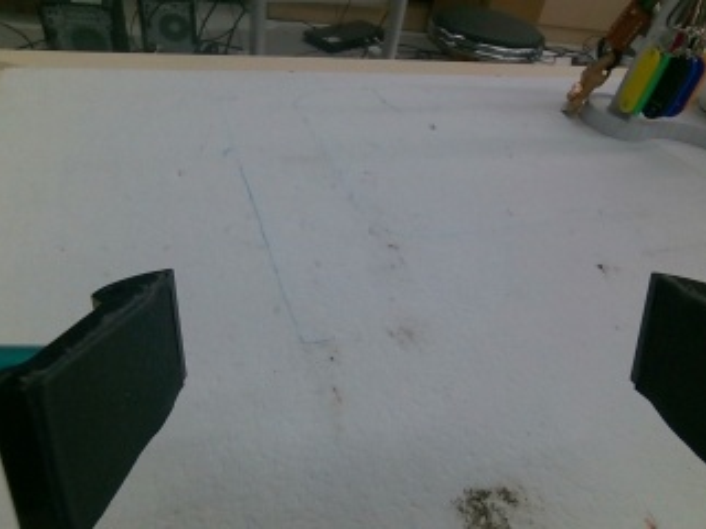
What depth does the camera see the point at (704, 389) at?
2.9 inches

What distance is the keys at pixel (658, 76) from the camera at?
13.8 inches

What's nearer the camera in this picture, the point at (682, 73) or the point at (585, 479)?
the point at (585, 479)

I want to know how far the point at (188, 486) is from the camera.
5.8 inches

Distance of the point at (387, 358) from the lens?
7.6 inches

Under 4 inches from the camera, the point at (265, 413)? Reply YES or NO.
NO

